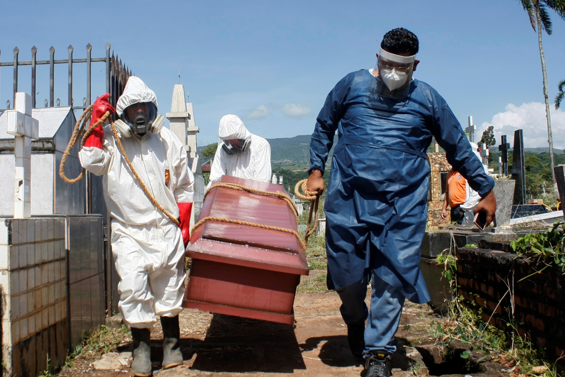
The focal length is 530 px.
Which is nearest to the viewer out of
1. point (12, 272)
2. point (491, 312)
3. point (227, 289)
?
point (12, 272)

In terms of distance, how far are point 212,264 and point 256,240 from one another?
0.94 feet

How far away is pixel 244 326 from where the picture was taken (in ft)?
14.2

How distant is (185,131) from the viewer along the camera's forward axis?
9.10m

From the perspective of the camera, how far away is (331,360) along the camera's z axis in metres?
3.49

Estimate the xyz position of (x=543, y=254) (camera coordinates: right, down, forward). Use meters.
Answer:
(1.33, 0.33, 2.78)

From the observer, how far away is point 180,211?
11.6 ft

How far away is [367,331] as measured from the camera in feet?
10.1

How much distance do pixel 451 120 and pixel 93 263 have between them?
2635 millimetres

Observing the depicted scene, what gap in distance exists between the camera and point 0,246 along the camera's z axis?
2.43m

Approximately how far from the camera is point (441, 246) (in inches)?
177

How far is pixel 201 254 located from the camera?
9.36 ft

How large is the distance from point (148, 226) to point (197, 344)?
1.08 meters

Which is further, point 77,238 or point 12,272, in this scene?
point 77,238

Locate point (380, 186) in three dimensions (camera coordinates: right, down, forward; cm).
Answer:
(57, -1, 309)

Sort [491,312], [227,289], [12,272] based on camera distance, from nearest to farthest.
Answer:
1. [12,272]
2. [227,289]
3. [491,312]

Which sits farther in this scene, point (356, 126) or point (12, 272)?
point (356, 126)

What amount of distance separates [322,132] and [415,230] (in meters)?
0.87

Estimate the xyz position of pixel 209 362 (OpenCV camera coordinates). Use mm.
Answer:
(-470, 1118, 3379)

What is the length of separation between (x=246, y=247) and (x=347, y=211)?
0.66 m

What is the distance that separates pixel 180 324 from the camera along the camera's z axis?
4.32m

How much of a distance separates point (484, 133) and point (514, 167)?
141ft
